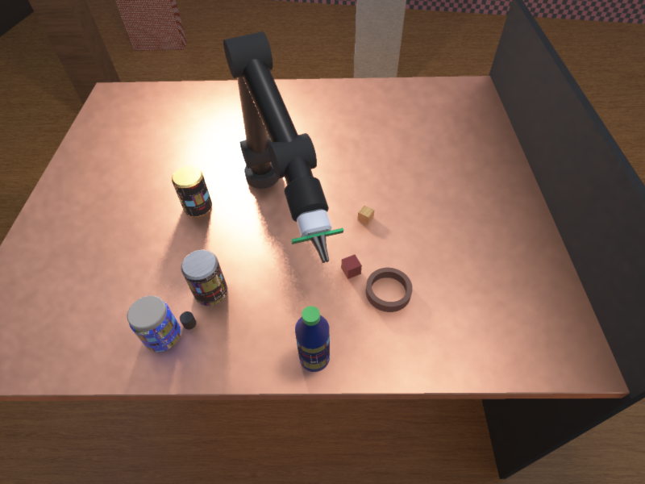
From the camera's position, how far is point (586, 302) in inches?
35.88

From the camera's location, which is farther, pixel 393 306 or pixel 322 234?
pixel 393 306

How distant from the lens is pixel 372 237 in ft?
3.38

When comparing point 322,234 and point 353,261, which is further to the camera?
point 353,261

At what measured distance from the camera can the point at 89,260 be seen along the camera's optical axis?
1006mm

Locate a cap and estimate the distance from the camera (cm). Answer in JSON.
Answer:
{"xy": [188, 320], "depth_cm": 87.1}

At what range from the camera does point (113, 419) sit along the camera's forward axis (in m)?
1.56

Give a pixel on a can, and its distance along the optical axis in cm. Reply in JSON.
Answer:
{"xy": [204, 277], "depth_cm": 84.1}

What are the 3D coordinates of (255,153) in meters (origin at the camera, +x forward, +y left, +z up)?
(1.062, 0.165, 0.219)

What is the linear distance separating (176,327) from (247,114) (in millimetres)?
477

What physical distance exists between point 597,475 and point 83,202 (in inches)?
70.58

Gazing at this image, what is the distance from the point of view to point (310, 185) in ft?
2.56

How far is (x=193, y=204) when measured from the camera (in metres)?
1.04

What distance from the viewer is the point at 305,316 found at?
0.71 meters

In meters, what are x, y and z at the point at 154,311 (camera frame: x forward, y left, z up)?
(0.801, 0.315, -0.131)

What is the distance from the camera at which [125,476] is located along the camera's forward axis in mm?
1441

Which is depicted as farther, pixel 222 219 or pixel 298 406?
pixel 298 406

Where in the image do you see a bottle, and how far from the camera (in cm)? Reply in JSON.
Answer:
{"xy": [313, 340], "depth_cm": 72.8}

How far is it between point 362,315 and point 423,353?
145mm

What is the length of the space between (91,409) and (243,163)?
3.659ft
